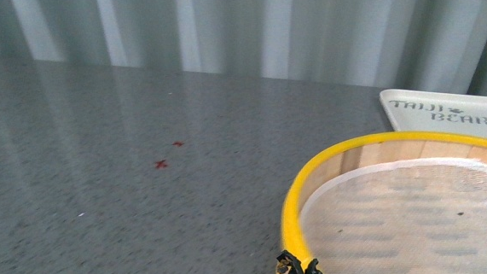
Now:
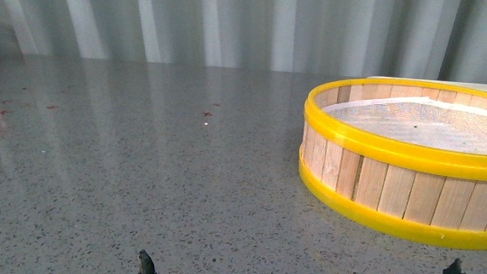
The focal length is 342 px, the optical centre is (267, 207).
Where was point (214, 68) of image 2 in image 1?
[191, 75]
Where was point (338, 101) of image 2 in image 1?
[342, 170]
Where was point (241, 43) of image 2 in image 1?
[225, 43]
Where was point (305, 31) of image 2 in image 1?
[303, 29]
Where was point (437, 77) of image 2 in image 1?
[467, 86]
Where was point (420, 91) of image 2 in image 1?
[467, 151]
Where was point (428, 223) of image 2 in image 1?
out of view
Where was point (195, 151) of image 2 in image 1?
[121, 254]
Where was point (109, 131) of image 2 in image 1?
[8, 204]
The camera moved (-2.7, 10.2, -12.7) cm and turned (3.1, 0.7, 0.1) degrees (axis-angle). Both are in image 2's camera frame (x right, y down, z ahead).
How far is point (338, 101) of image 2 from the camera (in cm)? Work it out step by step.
Match in image 1: (342, 170)
Lens distortion: small
Without the rotation = (342, 170) rotated by (-3.1, -0.7, -0.1) degrees = (337, 189)
Shift in y = 189 - 101 = 88 px
Pixels from centre = 189 - 207 = -18 px
Depth = (focal length × move down - pixels from centre × move ahead) / shift = (342 × 10.2 - (-18) × (-12.7)) / 88 = (3488.4 - 228.6) / 88 = 3259.8 / 88 = 37.0 cm
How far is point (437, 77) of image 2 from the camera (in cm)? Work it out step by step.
Match in image 1: (467, 86)
Lens distortion: small
Without the rotation = (467, 86) rotated by (-3.1, -0.7, -0.1) degrees = (458, 107)
Shift in y = 107 - 77 = 30 px
Pixels from centre = 107 - 207 = -100 px
Depth = (focal length × move down - pixels from centre × move ahead) / shift = (342 × 10.2 - (-100) × (-12.7)) / 30 = (3488.4 - 1270) / 30 = 2218.4 / 30 = 73.9 cm
